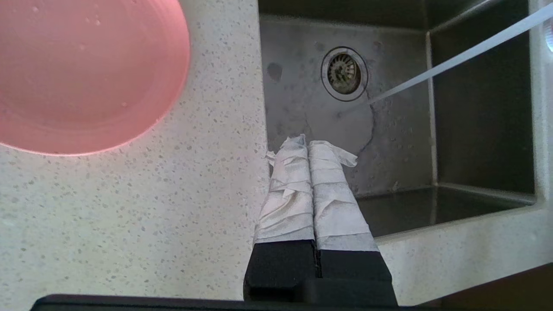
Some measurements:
> Work out whether the spot at pixel x=39, y=161 or the spot at pixel x=470, y=177 is the more distant one.
the spot at pixel x=470, y=177
> is the spot at pixel x=42, y=53 further away than 59cm from cam
Return a boolean.
false
> Nearer to camera: the spot at pixel x=260, y=190, or the spot at pixel x=97, y=126?
the spot at pixel x=97, y=126
> From where this photo was taken, how far away is the spot at pixel x=332, y=192 (cm)? Roughly is fine.
9cm
> Not the pixel distance, the real one: how far is the spot at pixel x=332, y=192 from the spot at pixel x=470, y=177 (cm)? Roughly is fine.
65cm
> Judge whether the spot at pixel x=417, y=72 lies more than 110cm away from the camera. Return a boolean.
false
